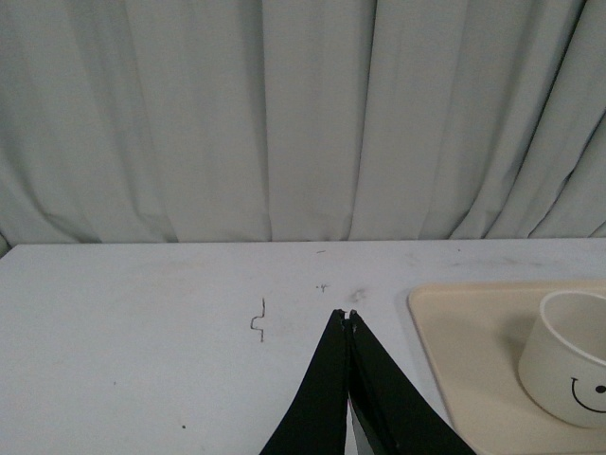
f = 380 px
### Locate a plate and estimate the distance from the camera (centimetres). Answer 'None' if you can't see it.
<464, 342>, 41.4 cm

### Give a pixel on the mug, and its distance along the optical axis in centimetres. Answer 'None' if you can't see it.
<568, 355>, 30.1 cm

